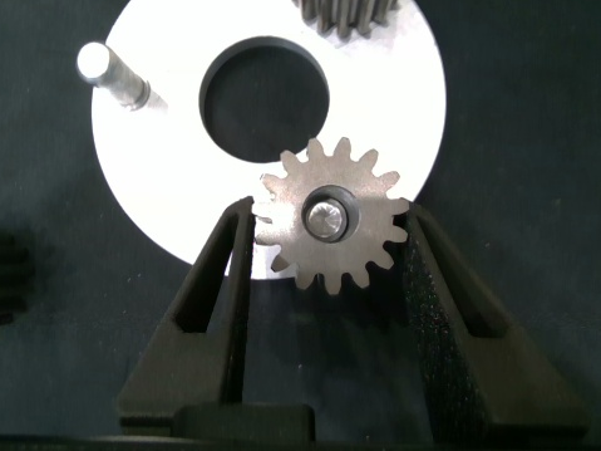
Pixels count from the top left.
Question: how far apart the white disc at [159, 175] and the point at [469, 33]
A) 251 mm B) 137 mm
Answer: B)

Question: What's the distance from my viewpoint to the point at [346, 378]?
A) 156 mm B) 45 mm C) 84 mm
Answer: A)

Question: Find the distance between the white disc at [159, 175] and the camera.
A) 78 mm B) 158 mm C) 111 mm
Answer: B)

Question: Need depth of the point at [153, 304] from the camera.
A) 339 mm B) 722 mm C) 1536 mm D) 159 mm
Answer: D)

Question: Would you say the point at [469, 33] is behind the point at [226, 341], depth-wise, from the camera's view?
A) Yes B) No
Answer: A)

